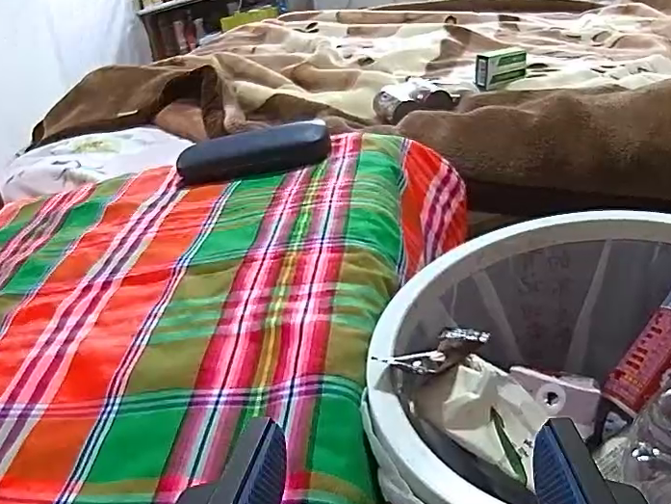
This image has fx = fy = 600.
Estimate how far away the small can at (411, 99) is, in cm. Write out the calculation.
Actual size ≈ 11.0 cm
Endpoints: (375, 109), (447, 90)
Size in pixels = √((447 - 375)² + (109 - 90)²) = 74 px
Distance = focal length · actual size / size in pixels = 600 · 11.0 / 74 = 89.2 cm
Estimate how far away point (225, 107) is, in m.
0.94
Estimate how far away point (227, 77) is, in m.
1.09
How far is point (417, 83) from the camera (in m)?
0.89
